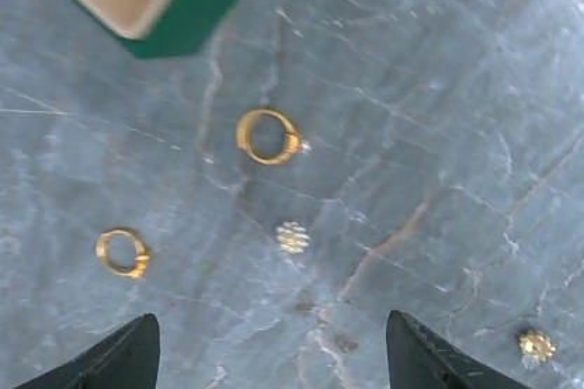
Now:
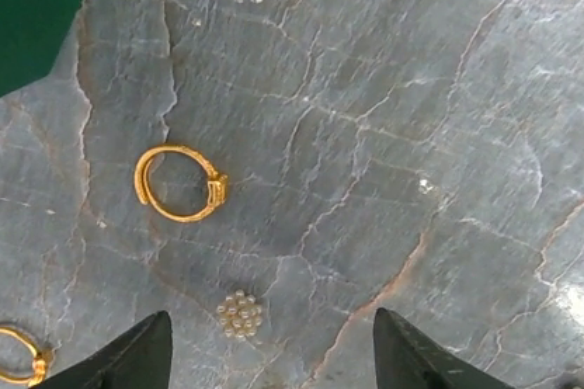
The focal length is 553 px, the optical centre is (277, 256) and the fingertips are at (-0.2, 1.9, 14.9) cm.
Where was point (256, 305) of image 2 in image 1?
[304, 235]
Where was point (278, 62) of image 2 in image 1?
[344, 63]
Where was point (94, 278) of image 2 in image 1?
[194, 200]
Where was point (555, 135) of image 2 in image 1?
[520, 133]
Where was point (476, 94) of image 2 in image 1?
[469, 99]
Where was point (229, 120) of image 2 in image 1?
[307, 97]
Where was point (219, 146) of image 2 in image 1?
[298, 115]
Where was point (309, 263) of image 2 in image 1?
[346, 206]
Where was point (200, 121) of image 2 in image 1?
[288, 96]
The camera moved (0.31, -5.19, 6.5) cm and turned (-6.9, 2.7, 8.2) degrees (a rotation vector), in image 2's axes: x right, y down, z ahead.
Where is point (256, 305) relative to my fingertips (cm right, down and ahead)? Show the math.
In image 1: (304, 235)
Lens distortion: small
With the camera's turn undone = (304, 235) rotated by (6.9, -2.7, -8.2) degrees = (270, 166)
Shift in y = 166 - 305 = -139 px
Pixels from centre = 166 - 256 = -90 px
Depth = (focal length * move down - pixels from centre * move ahead) / shift = (553 * (-5.19) - (-90) * 6.5) / (-139) = (-2870.07 - (-585)) / (-139) = -2285.07 / (-139) = 16.4 cm
Right of the camera = (x - centre x) * depth / focal length = (256 - 277) * 16.4 / 553 = -0.6 cm
Down from the camera = (y - centre y) * depth / focal length = (305 - 256) * 16.4 / 553 = 1.5 cm
Offset = (right, down, depth) - fingertips = (-0.6, 1.5, 16.4) - (-0.2, 1.9, 14.9) = (-0.4, -0.4, 1.5) cm
Between the fingers? maybe
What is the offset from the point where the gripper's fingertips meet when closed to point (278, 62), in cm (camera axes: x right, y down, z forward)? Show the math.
In image 1: (344, 63)
Lens distortion: small
With the camera's turn undone = (344, 63) rotated by (6.9, -2.7, -8.2) degrees = (286, -21)
Shift in y = -21 - 62 = -83 px
Pixels from centre = -21 - 256 = -277 px
Depth = (focal length * move down - pixels from centre * move ahead) / shift = (553 * (-5.19) - (-277) * 6.5) / (-83) = (-2870.07 - (-1800.5)) / (-83) = -1069.57 / (-83) = 12.9 cm
Right of the camera = (x - centre x) * depth / focal length = (278 - 277) * 12.9 / 553 = 0.0 cm
Down from the camera = (y - centre y) * depth / focal length = (62 - 256) * 12.9 / 553 = -4.5 cm
Offset = (right, down, depth) - fingertips = (0.0, -4.5, 12.9) - (-0.2, 1.9, 14.9) = (0.2, -6.4, -2.0) cm
Between the fingers? no
